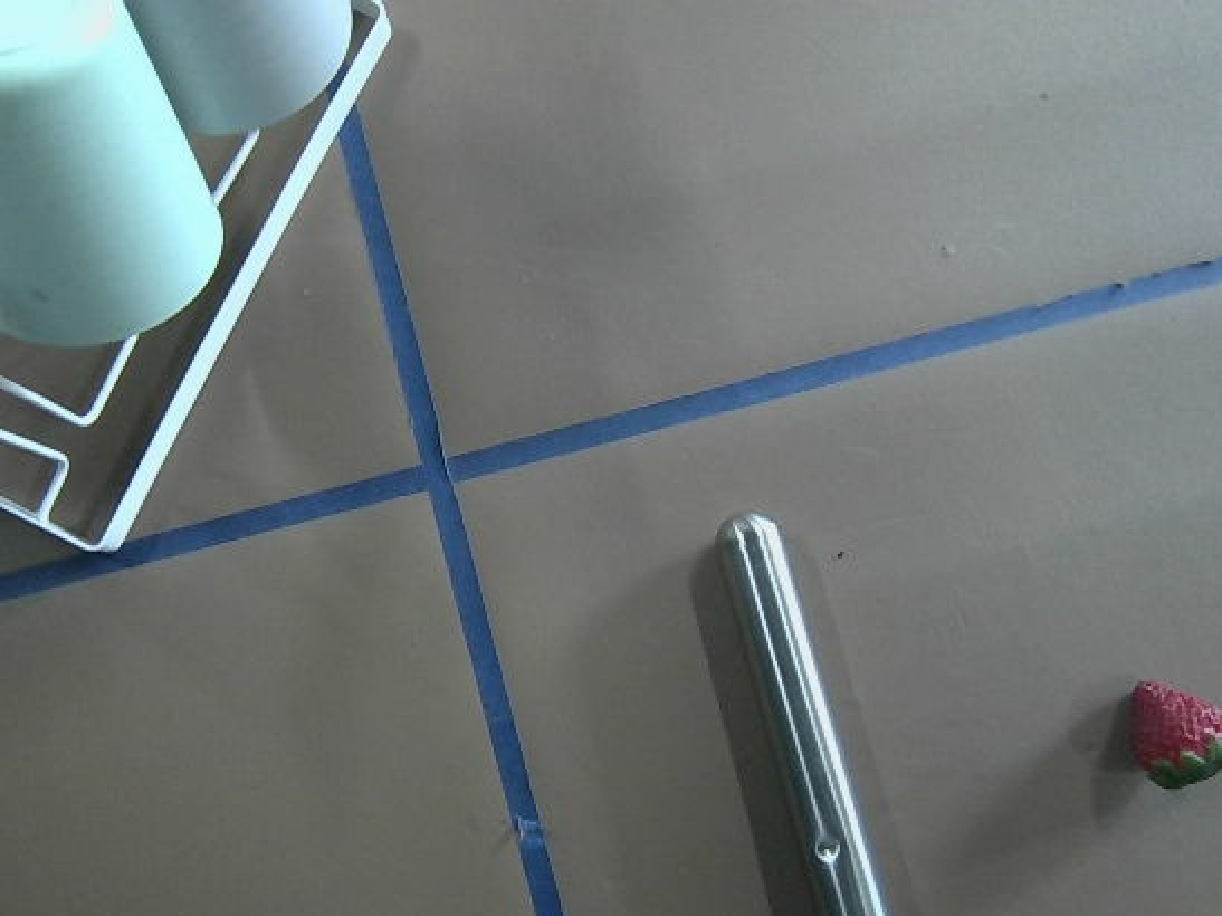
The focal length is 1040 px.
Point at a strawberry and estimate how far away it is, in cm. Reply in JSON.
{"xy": [1178, 731], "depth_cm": 35.1}
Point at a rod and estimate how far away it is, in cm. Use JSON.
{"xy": [818, 783], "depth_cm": 35.8}
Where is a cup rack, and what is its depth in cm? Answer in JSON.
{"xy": [123, 450], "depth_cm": 38.3}
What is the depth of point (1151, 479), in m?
0.384
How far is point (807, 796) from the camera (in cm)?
35.9
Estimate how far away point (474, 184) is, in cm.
39.3
